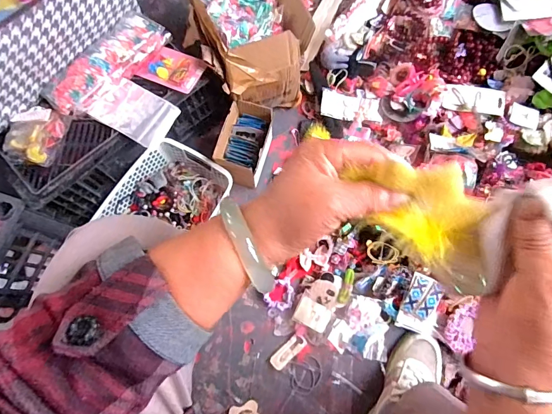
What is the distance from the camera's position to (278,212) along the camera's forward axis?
0.242 m

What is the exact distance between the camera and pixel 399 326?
2.371ft

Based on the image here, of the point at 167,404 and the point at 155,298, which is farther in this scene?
the point at 167,404

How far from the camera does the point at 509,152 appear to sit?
2.732ft

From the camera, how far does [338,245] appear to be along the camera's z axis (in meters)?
0.770

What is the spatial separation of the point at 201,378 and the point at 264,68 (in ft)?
1.965

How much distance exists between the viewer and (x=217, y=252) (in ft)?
0.812

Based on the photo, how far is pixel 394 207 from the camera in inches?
9.64

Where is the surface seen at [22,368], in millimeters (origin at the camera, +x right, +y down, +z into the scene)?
(-153, 96, 240)

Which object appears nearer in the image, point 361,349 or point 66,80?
point 66,80

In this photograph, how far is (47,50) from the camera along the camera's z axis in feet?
1.949

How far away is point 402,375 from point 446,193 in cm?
56.0

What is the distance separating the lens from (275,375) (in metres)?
0.744

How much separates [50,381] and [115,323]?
0.050 meters

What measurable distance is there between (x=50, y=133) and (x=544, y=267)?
706 millimetres

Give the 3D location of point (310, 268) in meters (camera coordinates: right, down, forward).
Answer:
(0.074, 0.125, 0.791)

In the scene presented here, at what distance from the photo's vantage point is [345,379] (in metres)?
0.738

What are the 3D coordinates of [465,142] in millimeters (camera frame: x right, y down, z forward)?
(421, -146, 793)

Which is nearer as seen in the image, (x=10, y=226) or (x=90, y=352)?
(x=90, y=352)

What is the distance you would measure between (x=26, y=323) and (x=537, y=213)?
32.9 cm

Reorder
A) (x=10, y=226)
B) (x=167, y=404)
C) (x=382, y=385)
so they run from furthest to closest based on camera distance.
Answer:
(x=382, y=385)
(x=10, y=226)
(x=167, y=404)

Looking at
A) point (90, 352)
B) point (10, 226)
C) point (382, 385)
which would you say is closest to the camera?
point (90, 352)

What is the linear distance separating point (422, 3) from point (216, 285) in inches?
33.22
